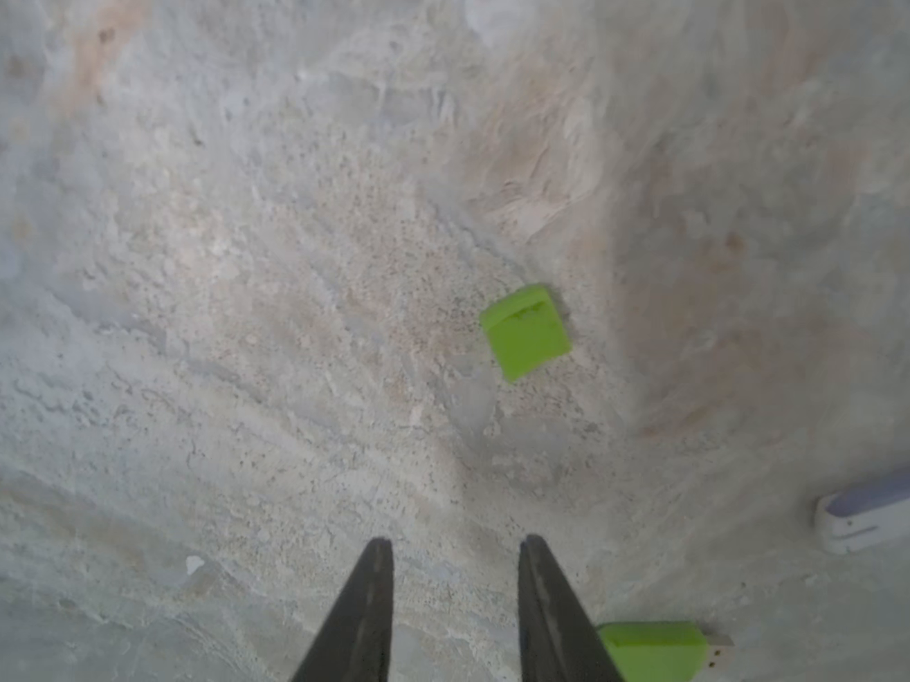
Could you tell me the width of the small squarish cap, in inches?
0.7
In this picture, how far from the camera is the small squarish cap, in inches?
4.6
